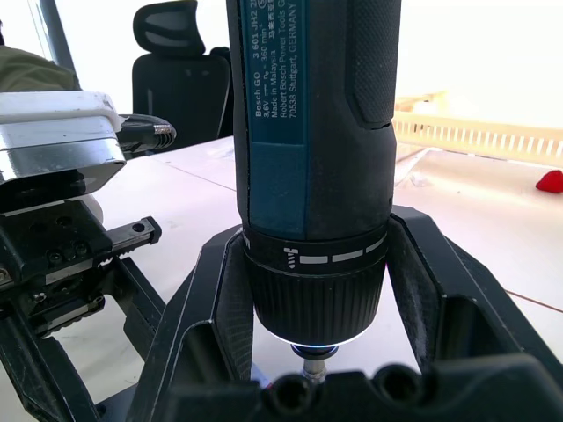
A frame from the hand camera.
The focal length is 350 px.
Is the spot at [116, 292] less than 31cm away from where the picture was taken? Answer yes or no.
Yes
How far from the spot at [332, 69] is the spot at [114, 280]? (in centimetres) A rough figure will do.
14
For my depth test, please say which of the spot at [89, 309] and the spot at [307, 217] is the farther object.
spot at [89, 309]
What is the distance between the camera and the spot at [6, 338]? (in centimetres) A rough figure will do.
11
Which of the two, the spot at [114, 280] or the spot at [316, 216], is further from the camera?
spot at [114, 280]
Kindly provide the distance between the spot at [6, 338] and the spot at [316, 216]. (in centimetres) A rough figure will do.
12
